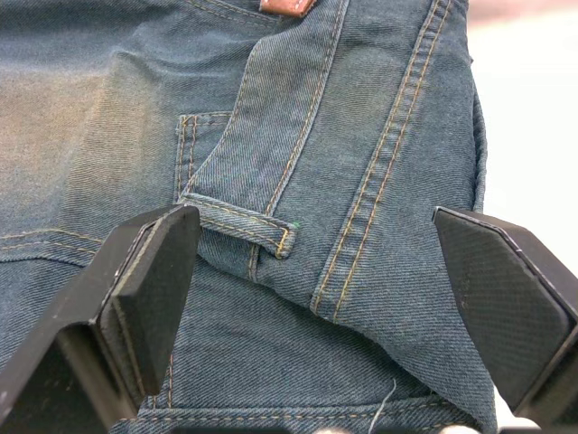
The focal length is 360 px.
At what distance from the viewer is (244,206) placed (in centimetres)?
16.1

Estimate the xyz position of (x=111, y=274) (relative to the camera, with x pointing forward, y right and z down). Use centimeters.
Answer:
(6.4, -3.2, 1.1)

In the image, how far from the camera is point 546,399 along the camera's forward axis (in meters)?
0.064

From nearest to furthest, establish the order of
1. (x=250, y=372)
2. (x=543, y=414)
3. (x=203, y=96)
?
(x=543, y=414) → (x=250, y=372) → (x=203, y=96)

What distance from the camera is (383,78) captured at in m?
0.182

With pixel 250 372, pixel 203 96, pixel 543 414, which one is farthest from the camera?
pixel 203 96

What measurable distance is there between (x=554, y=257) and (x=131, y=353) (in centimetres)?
8.4

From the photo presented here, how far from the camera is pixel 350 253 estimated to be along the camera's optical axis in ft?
0.486

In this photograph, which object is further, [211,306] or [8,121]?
[8,121]

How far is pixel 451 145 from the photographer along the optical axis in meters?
0.171

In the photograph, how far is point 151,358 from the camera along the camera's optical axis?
0.069 m

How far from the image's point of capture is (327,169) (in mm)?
167

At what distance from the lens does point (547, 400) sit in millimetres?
64

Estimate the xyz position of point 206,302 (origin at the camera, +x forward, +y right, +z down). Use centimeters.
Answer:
(15.8, -3.7, 3.8)

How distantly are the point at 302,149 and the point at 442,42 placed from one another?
3.81 inches

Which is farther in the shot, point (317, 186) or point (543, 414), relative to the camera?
point (317, 186)

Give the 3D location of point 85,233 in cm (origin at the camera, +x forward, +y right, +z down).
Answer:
(17.9, -10.4, 0.9)

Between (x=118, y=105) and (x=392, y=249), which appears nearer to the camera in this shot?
(x=392, y=249)

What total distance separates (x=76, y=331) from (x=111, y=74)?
8.27 inches

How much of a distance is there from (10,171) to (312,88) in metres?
0.184

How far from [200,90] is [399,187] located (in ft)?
0.427

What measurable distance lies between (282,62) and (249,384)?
158mm

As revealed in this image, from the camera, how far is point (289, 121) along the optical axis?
18.2cm
